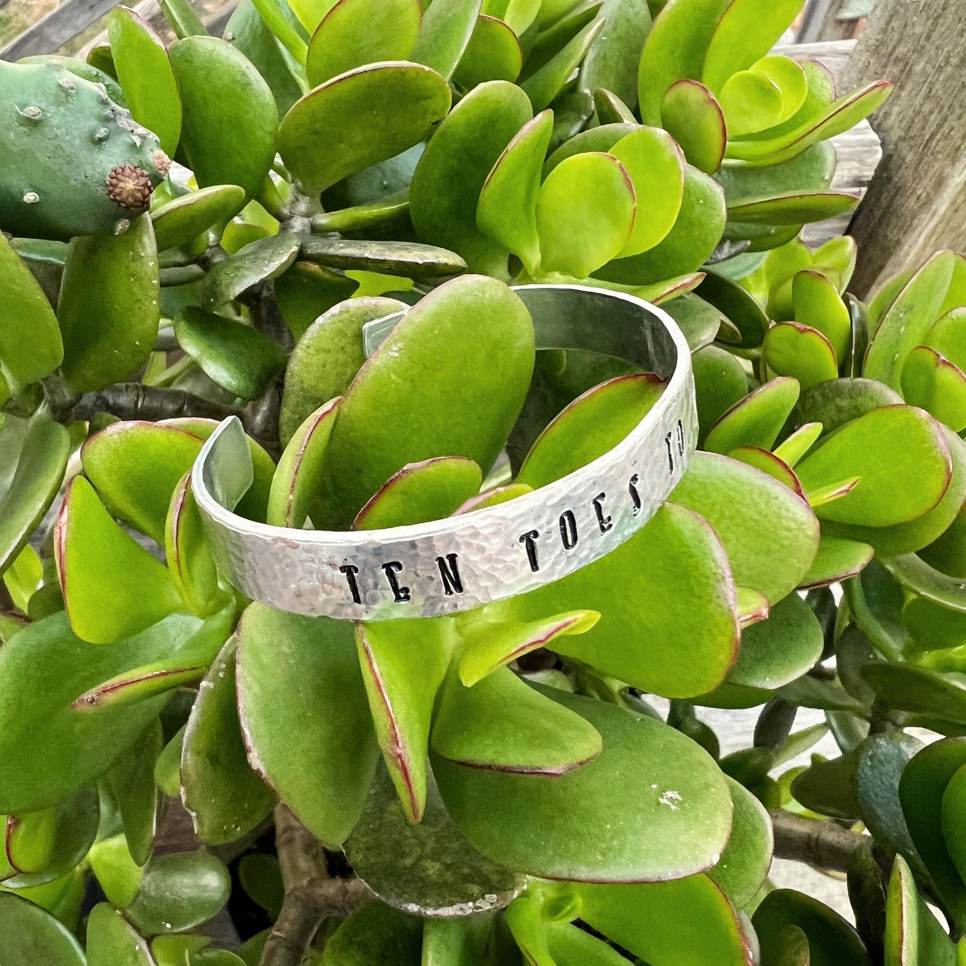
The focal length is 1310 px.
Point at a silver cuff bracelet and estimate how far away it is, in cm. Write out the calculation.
Location: (485, 532)
Edge pixels: (241, 590), (694, 397)
Span in the image = sqrt((694 - 241)**2 + (590 - 397)**2) = 492 px
Real span ~ 6.1 cm
Distance from the camera = focal length * real span / span in the image = 1310 * 6.1 / 492 = 16.2 cm
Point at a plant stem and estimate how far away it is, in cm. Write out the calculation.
Location: (136, 404)
Edge pixels: (49, 402), (240, 410)
Span in the image = sqrt((240 - 49)**2 + (410 - 402)**2) = 191 px
Real span ~ 3.0 cm
Distance from the camera = focal length * real span / span in the image = 1310 * 3.0 / 191 = 20.6 cm
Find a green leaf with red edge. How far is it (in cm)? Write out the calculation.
Location: (598, 805)
Edge pixels: (447, 809), (729, 800)
Span in the image = sqrt((729 - 447)**2 + (809 - 800)**2) = 282 px
Real span ~ 3.5 cm
Distance from the camera = focal length * real span / span in the image = 1310 * 3.5 / 282 = 16.3 cm
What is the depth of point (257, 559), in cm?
16.1
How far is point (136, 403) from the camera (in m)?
0.203
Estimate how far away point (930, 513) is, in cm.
19.3
